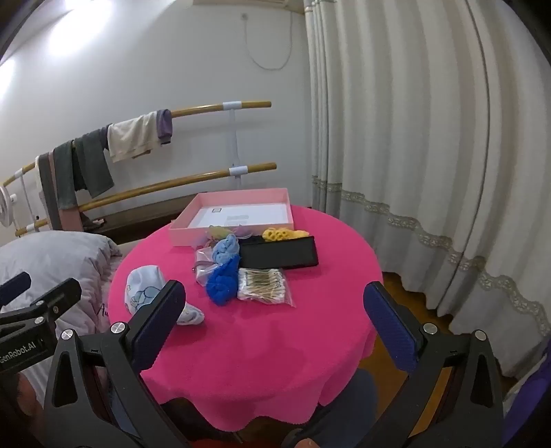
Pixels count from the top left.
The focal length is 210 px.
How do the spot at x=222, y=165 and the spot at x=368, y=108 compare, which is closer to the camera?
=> The spot at x=368, y=108.
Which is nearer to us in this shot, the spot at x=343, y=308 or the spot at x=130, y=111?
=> The spot at x=343, y=308.
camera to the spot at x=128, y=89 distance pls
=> Approximately 1114 mm.
